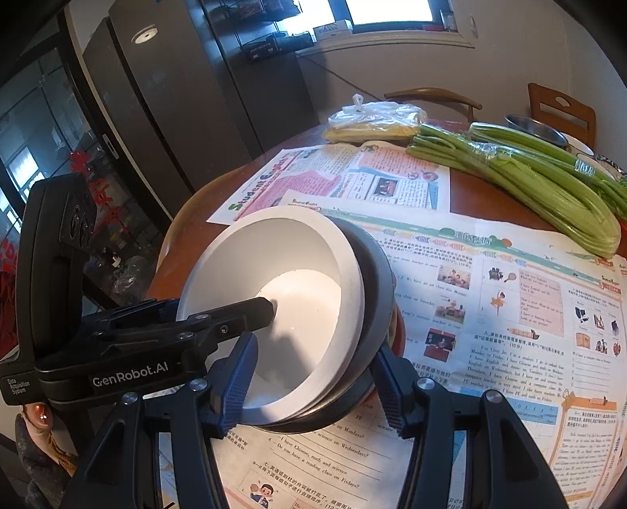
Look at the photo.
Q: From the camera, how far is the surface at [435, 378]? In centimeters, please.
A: 15.4 centimeters.
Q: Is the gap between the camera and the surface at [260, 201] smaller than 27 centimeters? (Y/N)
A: N.
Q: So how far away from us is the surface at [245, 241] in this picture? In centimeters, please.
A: 14.1 centimeters.
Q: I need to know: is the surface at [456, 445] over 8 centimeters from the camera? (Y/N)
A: Y.
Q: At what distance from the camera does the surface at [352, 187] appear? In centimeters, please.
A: 35.1 centimeters.
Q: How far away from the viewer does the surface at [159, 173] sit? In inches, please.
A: 44.8 inches.
